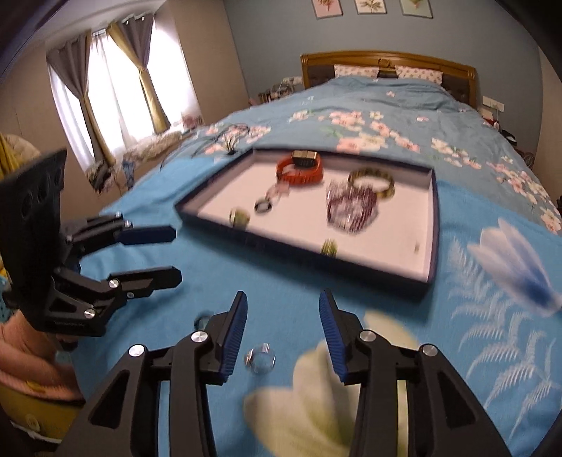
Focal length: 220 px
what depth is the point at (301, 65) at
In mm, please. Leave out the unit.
1817

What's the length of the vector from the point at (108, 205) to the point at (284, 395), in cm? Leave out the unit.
221.2

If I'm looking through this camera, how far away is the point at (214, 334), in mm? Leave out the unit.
85

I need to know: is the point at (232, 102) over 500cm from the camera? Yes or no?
no

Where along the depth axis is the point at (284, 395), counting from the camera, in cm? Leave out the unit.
11.7

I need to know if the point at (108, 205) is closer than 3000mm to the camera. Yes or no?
yes

